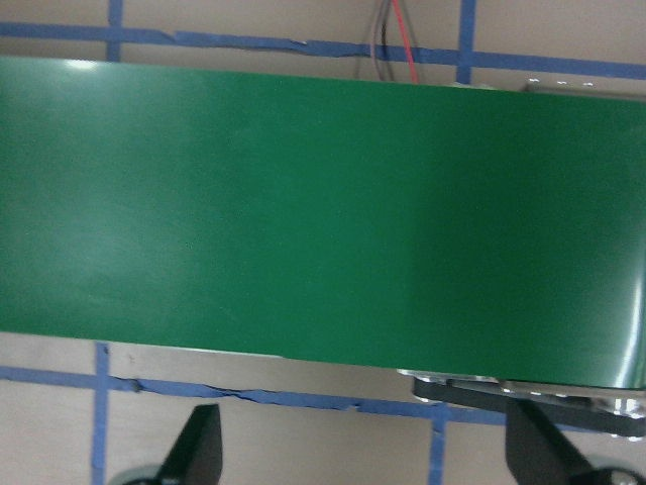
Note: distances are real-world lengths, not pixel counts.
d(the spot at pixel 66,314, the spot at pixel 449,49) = 28.6 centimeters
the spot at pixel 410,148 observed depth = 24.8 centimeters
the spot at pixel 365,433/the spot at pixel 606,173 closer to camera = the spot at pixel 606,173
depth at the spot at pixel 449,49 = 30.9 centimeters
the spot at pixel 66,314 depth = 25.7 centimeters
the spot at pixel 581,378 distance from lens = 24.9 centimeters
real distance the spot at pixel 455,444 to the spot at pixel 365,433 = 6.2 centimeters
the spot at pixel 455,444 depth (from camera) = 32.2 centimeters
